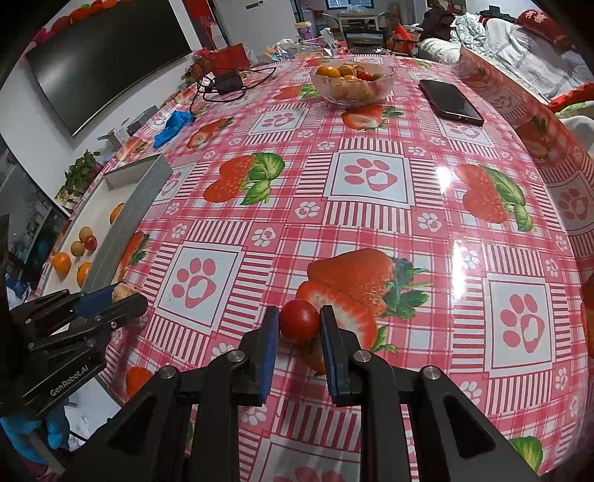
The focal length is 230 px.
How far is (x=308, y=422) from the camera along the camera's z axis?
0.103m

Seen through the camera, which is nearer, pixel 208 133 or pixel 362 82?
pixel 362 82

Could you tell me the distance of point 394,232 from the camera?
154mm

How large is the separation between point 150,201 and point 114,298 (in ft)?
0.509

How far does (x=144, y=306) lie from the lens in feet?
0.481

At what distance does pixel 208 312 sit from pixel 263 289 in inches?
1.79

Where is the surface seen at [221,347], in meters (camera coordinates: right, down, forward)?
(-0.052, 0.062, 0.137)

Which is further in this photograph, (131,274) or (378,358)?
(131,274)

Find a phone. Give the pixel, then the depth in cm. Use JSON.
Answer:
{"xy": [451, 99], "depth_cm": 23.3}

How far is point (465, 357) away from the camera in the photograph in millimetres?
100

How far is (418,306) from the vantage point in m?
0.125

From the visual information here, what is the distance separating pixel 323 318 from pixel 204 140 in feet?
1.079

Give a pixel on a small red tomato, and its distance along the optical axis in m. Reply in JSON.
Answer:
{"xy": [299, 321], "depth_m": 0.109}

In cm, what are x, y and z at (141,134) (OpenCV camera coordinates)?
(-37.5, -28.4, 39.3)

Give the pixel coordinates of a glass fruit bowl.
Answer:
(353,83)

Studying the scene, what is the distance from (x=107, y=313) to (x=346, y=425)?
0.166 meters

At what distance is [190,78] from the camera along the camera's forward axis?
177.5 cm

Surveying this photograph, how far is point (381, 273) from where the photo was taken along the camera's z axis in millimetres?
141

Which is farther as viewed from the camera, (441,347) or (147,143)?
(147,143)

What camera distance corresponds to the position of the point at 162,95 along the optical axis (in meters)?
1.697
